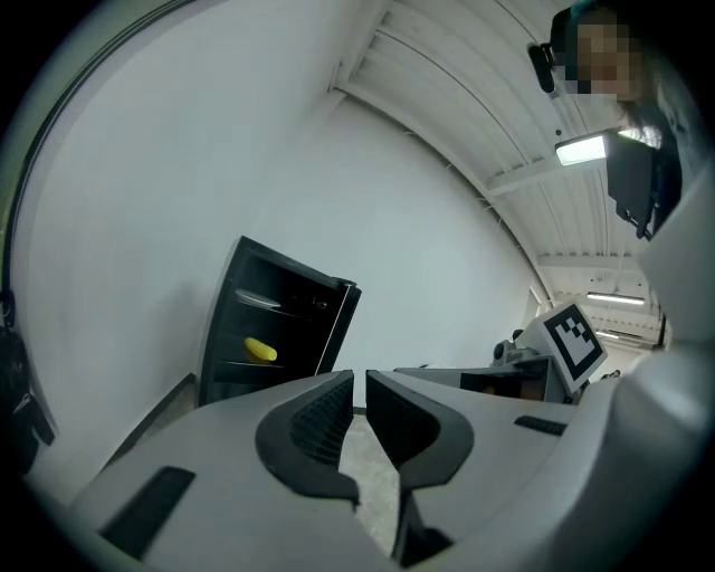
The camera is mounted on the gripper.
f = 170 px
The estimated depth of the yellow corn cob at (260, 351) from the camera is 554 mm.
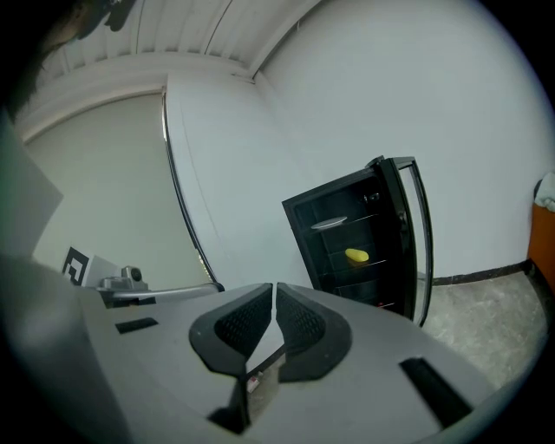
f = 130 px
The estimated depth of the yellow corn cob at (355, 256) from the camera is 545 mm.
